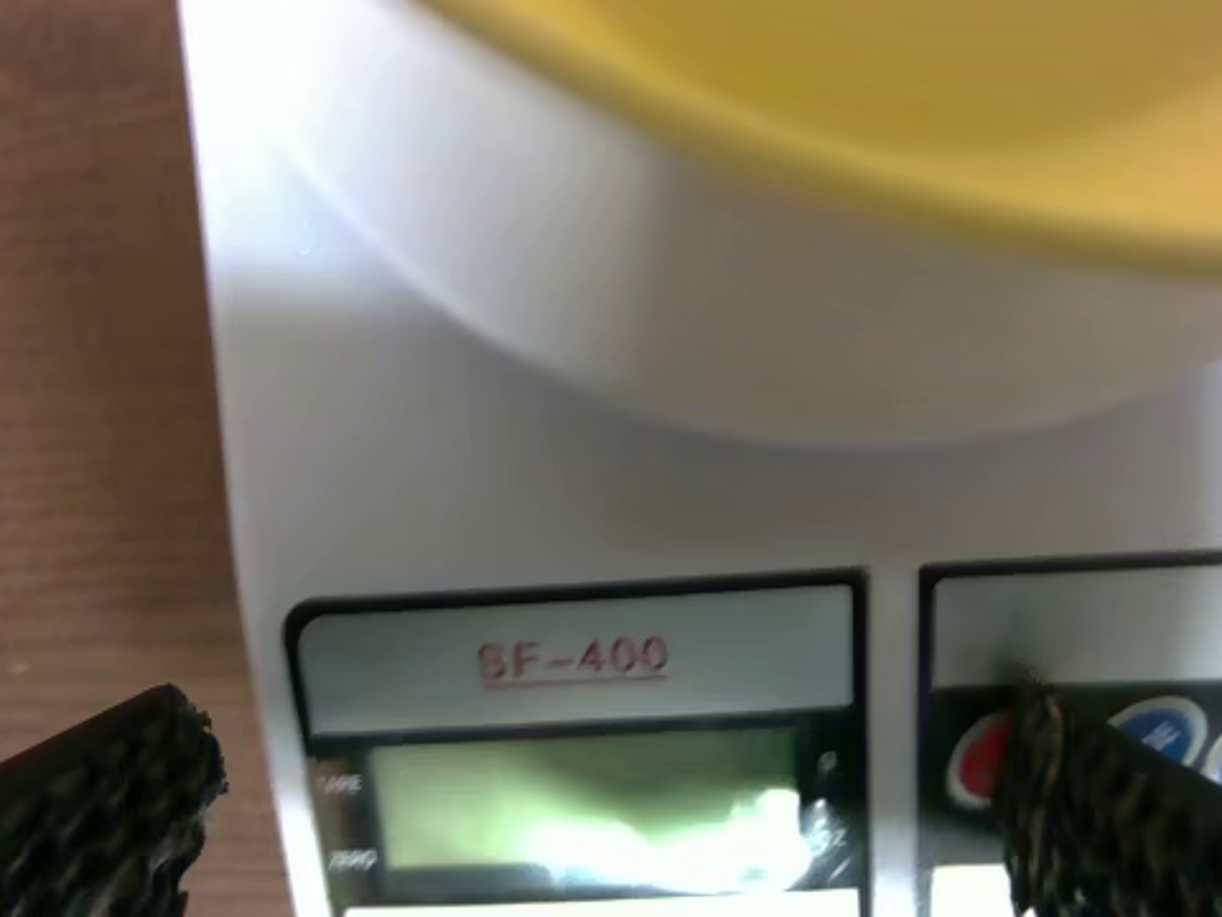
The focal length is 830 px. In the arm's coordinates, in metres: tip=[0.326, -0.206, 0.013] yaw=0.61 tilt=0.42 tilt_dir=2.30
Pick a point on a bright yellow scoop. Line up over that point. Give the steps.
Bright yellow scoop: pixel (836, 87)
Going straight down, the gripper lands at: (606, 744)
Offset right in the image ≈ 0.020 m
Offset up in the image ≈ 0.068 m
Image right, in the arm's axes = (cos(yaw), sin(yaw)) = (cos(0.61), sin(0.61)) = (0.820, 0.573)
Image up, in the arm's axes = (-sin(yaw), cos(yaw)) = (-0.573, 0.820)
Move = offset right × image right + offset up × image up = 0.020 × (0.820, 0.573) + 0.068 × (-0.573, 0.820) = (-0.023, 0.067) m
New position = tip + move = (0.326, -0.206) + (-0.023, 0.067) = (0.303, -0.139) m
Length of the move = √((-0.023)² + 0.067²) = 0.071 m
Lined up to begin with (within 0.02 m)? 0.071 ≥ 0.02, so no
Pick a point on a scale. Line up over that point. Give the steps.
Scale: pixel (472, 513)
Going straight down, the gripper lands at: (606, 744)
Offset right in the image ≈ -0.015 m
Offset up in the image ≈ 0.028 m
Image right, in the arm's axes = (cos(yaw), sin(yaw)) = (cos(0.61), sin(0.61)) = (0.820, 0.573)
Image up, in the arm's axes = (-sin(yaw), cos(yaw)) = (-0.573, 0.820)
Move = offset right × image right + offset up × image up = -0.015 × (0.820, 0.573) + 0.028 × (-0.573, 0.820) = (-0.028, 0.014) m
New position = tip + move = (0.326, -0.206) + (-0.028, 0.014) = (0.298, -0.192) m
Length of the move = √((-0.028)² + 0.014²) = 0.031 m
Lined up to begin with (within 0.02 m)? 0.031 ≥ 0.02, so no
